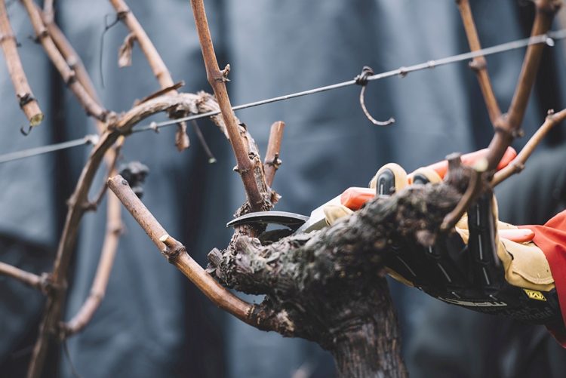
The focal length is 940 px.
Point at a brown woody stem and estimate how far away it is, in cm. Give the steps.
Pixel: (179, 252)
Edge pixels: (108, 181), (245, 321)
Apparent size = √((245 - 108)² + (321 - 181)²) = 196 px
Physical size ≈ 13.4 cm
Depth = focal length × physical size / apparent size = 940 × 13.4 / 196 = 64.3 cm
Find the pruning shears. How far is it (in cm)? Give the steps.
Pixel: (353, 197)
Edge pixels: (226, 226), (514, 152)
Apparent size = √((514 - 226)² + (226 - 152)²) = 297 px
Physical size ≈ 19.4 cm
Depth = focal length × physical size / apparent size = 940 × 19.4 / 297 = 61.4 cm
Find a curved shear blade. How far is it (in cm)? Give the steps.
Pixel: (270, 219)
Edge pixels: (226, 223), (308, 219)
Apparent size = √((308 - 226)² + (223 - 219)²) = 82 px
Physical size ≈ 5.6 cm
Depth = focal length × physical size / apparent size = 940 × 5.6 / 82 = 64.2 cm
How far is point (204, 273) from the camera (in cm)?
64.2
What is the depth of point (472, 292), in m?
0.595
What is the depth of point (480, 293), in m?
0.594
